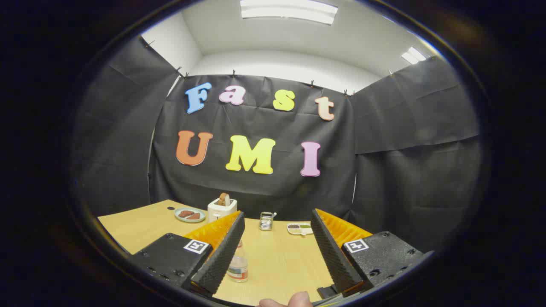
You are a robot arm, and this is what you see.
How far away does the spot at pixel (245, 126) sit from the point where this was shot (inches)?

41.9 in or so.

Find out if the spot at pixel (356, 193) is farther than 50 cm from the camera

Yep

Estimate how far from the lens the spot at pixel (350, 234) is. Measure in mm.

84 mm, roughly.

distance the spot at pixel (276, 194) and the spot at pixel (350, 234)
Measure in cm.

Around 91.5 cm, point to point.

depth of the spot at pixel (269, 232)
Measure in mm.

Maybe 673 mm.

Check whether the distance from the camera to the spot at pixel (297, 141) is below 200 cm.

Yep

